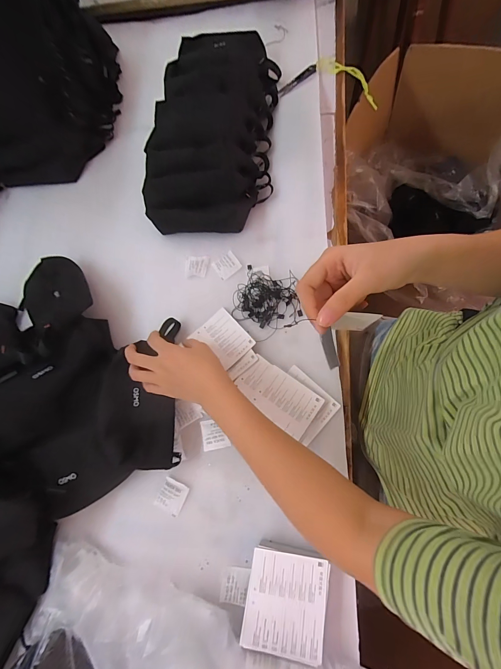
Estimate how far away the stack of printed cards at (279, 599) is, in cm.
36.5
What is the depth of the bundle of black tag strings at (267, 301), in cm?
47.7
